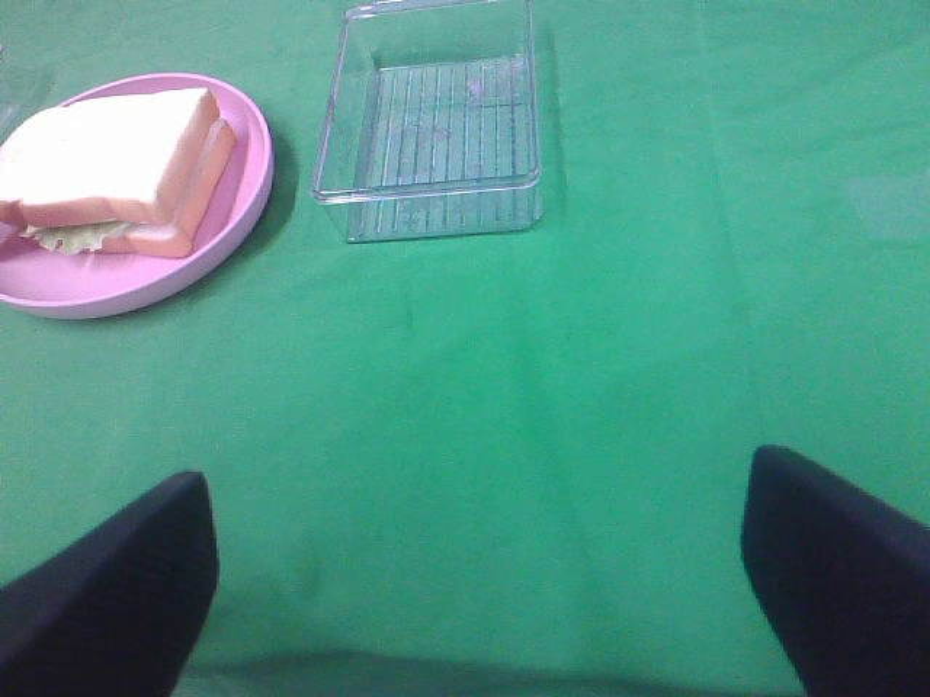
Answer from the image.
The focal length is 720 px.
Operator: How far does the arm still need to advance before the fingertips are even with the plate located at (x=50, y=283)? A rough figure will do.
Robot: 33 centimeters
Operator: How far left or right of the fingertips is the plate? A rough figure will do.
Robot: left: 25 centimeters
